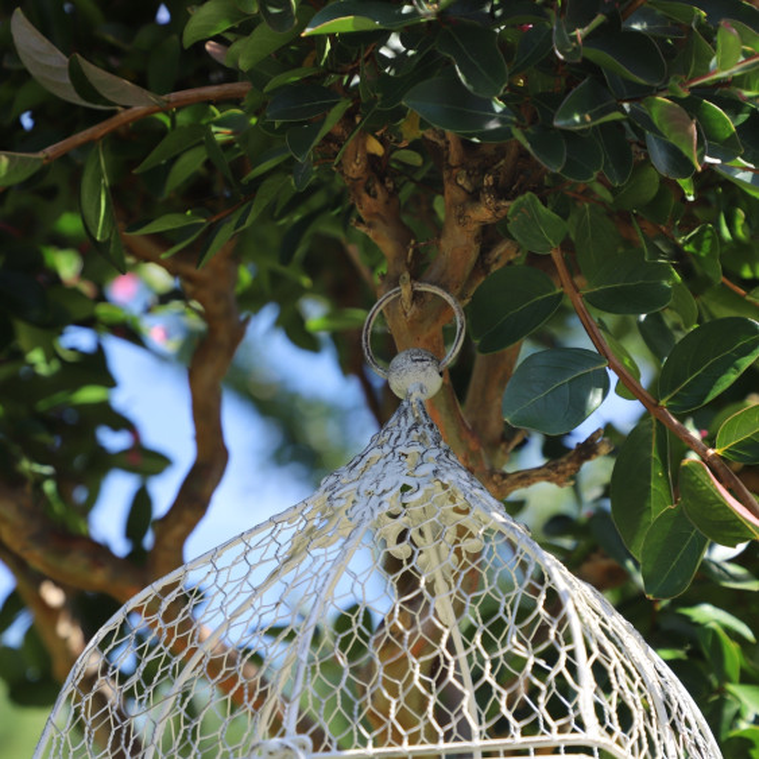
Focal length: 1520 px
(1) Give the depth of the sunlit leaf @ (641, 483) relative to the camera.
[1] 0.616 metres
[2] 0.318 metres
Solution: 1
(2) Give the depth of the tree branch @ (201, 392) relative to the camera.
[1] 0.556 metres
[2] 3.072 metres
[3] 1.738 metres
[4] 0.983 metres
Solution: 4
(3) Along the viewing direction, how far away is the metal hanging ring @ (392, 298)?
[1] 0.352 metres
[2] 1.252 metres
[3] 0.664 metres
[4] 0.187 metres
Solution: 3
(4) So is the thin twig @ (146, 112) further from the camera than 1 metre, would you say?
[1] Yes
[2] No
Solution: 2
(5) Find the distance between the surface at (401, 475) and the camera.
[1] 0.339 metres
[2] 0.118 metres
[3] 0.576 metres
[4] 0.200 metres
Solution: 3
